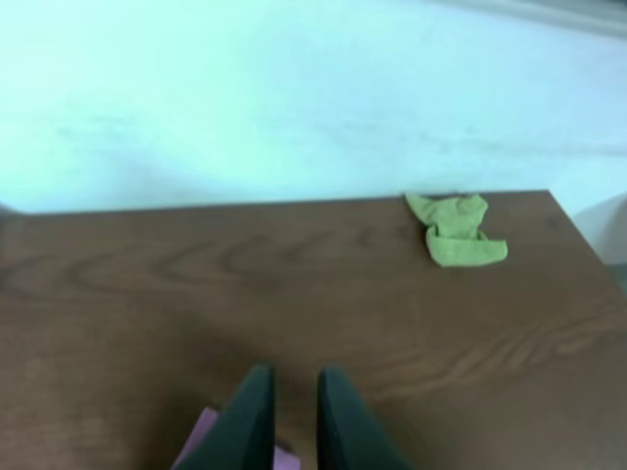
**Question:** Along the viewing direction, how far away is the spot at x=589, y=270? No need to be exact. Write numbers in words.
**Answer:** Ninety centimetres

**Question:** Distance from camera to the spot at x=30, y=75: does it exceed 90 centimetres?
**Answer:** Nope

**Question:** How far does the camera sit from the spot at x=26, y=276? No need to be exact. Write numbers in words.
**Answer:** Fifty-two centimetres

